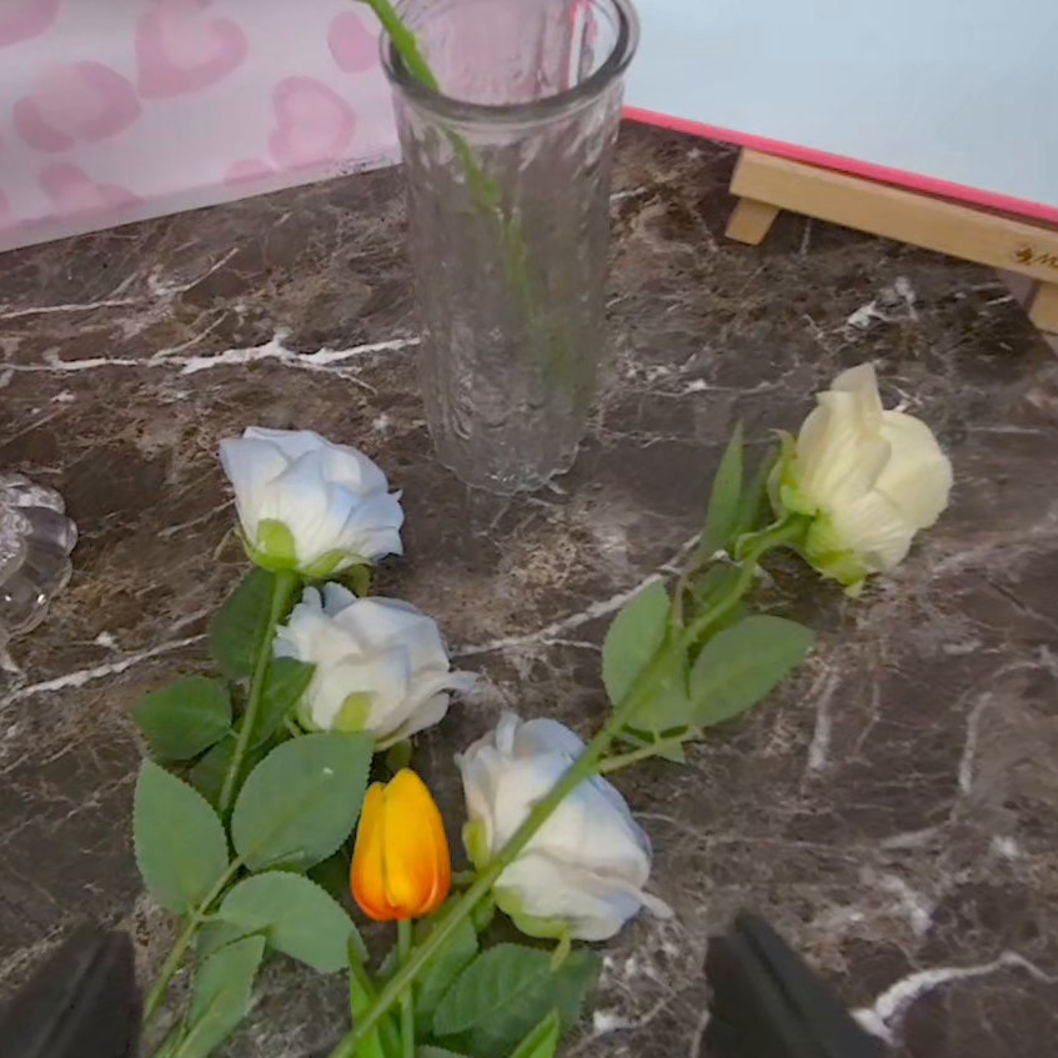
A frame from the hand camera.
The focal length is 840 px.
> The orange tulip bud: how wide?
32 mm
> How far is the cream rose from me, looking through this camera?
326 mm
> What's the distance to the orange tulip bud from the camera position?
289 mm
